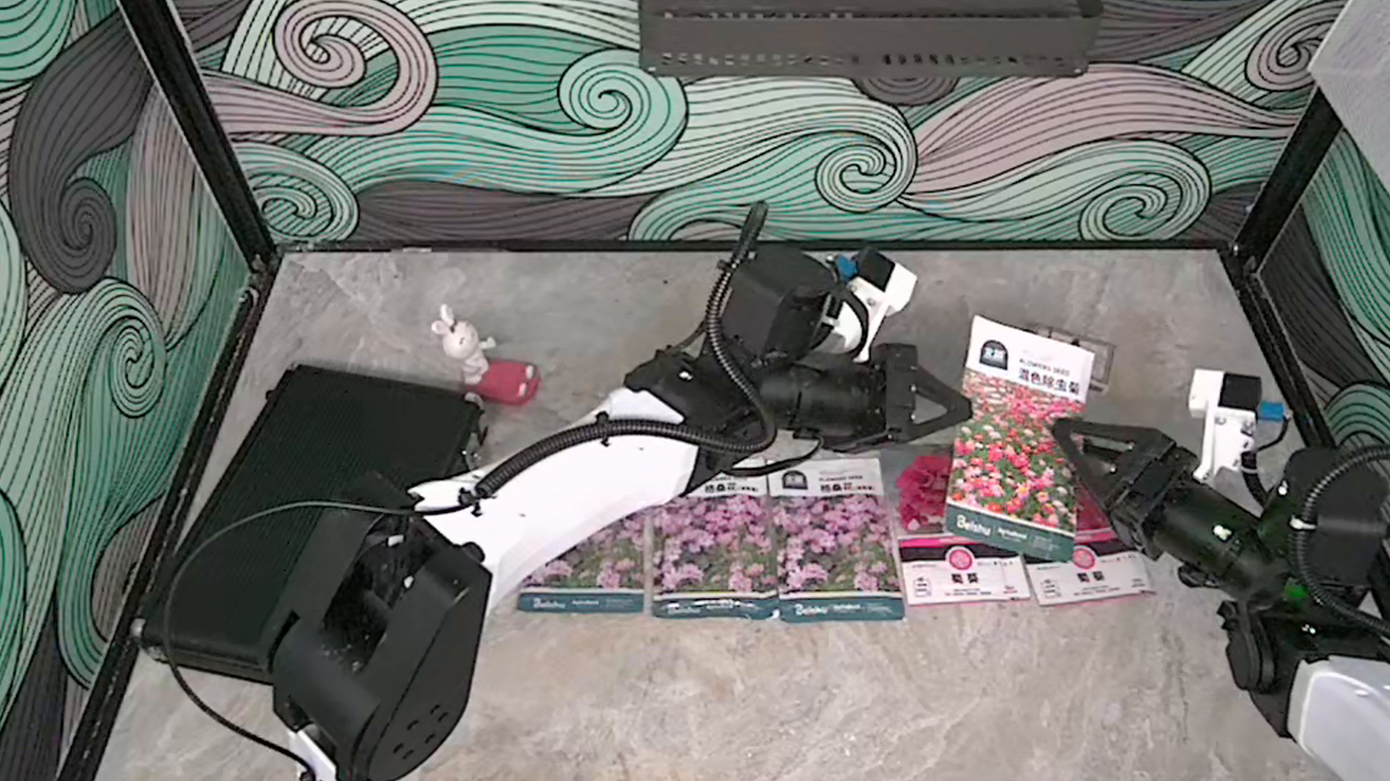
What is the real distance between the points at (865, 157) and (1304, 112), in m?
0.469
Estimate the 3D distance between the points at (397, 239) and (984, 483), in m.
0.792
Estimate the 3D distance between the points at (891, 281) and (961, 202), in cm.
49.3
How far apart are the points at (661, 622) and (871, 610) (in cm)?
18.9
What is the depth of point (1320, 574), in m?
0.644
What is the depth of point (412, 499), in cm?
52.1
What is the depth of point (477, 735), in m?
0.871
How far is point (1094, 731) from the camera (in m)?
0.871
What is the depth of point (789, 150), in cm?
118.5
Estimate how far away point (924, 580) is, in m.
0.958
